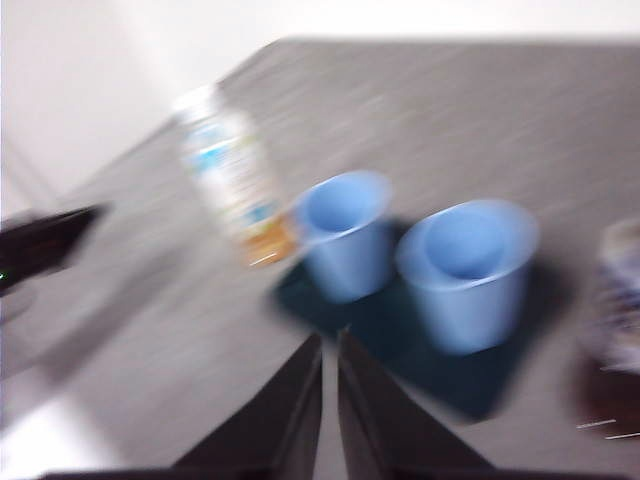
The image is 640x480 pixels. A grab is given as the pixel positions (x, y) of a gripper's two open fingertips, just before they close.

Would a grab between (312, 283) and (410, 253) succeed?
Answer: No

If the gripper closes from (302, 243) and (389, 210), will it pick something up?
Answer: Yes

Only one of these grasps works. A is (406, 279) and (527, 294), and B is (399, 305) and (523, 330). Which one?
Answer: A

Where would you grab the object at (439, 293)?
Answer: [[409, 271], [528, 261]]

